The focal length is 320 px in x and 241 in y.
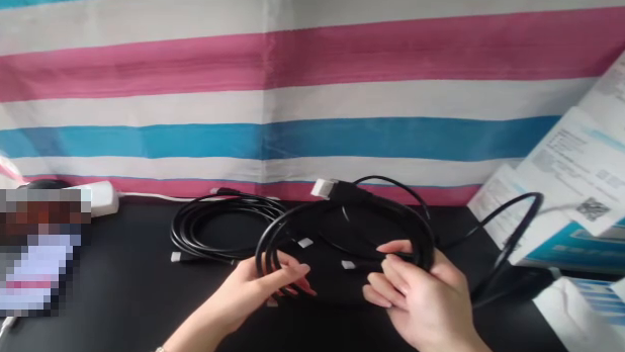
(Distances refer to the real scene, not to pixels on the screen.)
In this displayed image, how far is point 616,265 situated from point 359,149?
311 millimetres

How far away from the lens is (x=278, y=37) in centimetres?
35.1

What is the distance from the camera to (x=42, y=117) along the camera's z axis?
0.37 meters

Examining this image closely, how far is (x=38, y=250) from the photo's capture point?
1.117ft

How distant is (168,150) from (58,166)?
227 mm

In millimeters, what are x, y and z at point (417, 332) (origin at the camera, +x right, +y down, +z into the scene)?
(78, 162, 277)

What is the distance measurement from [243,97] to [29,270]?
41.3 centimetres

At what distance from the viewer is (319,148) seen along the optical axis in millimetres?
475

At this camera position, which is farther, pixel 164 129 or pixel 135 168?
pixel 135 168

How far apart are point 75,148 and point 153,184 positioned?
14.7cm

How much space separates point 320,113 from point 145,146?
0.833ft

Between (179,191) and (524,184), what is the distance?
0.46 meters

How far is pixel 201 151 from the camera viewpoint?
1.468 feet

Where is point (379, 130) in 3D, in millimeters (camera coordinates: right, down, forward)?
(78, -76, 467)

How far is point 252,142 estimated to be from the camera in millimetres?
440

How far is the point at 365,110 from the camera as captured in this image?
0.43m

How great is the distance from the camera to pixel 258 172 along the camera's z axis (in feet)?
1.60

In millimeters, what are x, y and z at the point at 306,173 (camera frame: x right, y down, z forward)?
(-12, -4, 500)

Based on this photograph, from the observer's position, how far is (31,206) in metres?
0.36

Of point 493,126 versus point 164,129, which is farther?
point 493,126
